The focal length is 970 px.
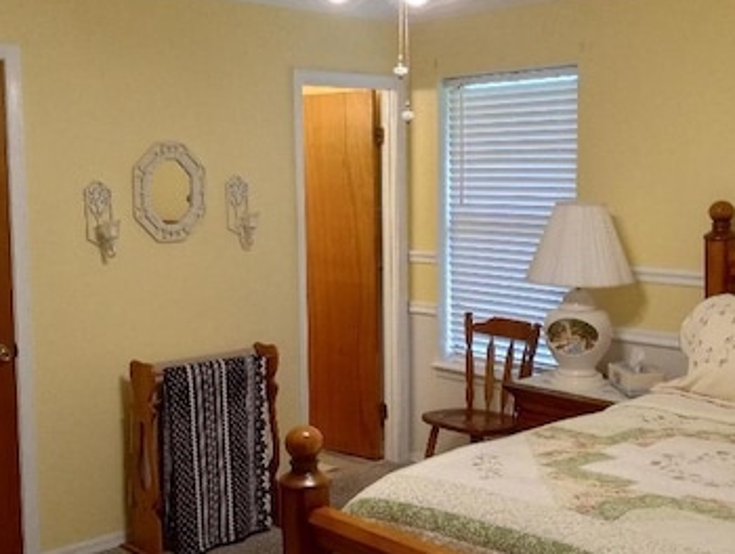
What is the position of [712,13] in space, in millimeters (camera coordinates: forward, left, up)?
(3624, -1321, 1007)

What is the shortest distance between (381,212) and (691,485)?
289cm

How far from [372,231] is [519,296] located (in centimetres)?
89

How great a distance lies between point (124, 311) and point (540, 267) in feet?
5.57

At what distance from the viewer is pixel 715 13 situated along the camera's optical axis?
11.9ft

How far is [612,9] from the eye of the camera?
3.94 meters

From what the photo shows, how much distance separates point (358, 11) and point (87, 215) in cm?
168

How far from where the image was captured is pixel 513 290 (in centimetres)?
455

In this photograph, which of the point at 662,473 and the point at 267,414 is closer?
the point at 662,473

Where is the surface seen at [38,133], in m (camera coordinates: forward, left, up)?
(3.70, 1.24, 0.54)

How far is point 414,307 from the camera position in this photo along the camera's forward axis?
16.2 ft

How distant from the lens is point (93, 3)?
12.5 feet

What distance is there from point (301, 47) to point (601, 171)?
58.8 inches

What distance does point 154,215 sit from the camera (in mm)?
4020

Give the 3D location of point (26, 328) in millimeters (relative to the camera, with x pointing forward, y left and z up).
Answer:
(3719, 1286, -193)

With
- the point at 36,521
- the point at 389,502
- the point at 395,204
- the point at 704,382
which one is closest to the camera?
the point at 389,502

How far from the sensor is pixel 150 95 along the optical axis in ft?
13.1

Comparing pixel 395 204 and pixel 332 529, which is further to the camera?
pixel 395 204

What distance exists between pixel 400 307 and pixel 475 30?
1424mm

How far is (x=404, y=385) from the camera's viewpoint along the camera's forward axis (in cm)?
497

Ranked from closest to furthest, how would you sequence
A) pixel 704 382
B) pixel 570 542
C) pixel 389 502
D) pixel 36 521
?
pixel 570 542
pixel 389 502
pixel 704 382
pixel 36 521

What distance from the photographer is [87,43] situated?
381 centimetres

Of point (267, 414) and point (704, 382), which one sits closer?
point (704, 382)
